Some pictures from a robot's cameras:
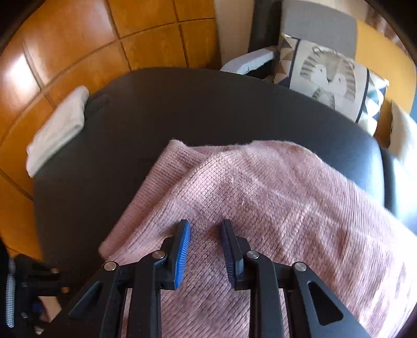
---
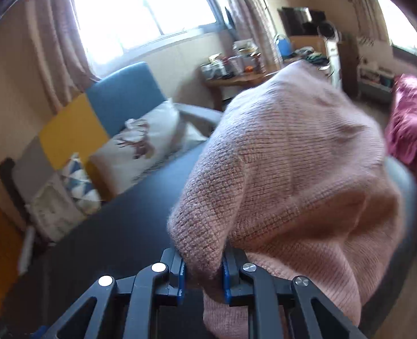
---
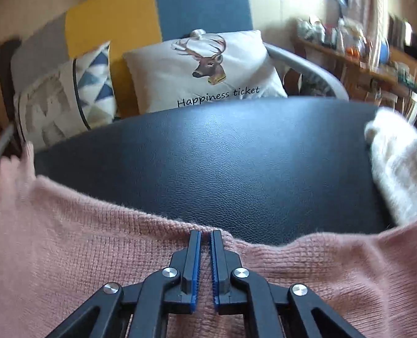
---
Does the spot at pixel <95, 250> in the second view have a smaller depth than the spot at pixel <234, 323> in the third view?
No
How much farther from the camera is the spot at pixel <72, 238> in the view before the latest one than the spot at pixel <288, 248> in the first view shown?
248mm
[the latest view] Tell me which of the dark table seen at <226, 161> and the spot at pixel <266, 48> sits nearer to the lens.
The dark table seen at <226, 161>
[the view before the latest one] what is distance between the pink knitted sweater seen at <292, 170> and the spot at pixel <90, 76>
1105mm
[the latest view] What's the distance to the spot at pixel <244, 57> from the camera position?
548mm
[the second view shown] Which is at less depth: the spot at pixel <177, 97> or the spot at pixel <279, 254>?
The spot at pixel <279, 254>
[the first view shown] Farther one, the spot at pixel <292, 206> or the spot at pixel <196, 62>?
The spot at pixel <196, 62>
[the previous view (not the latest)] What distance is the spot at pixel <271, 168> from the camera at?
97mm
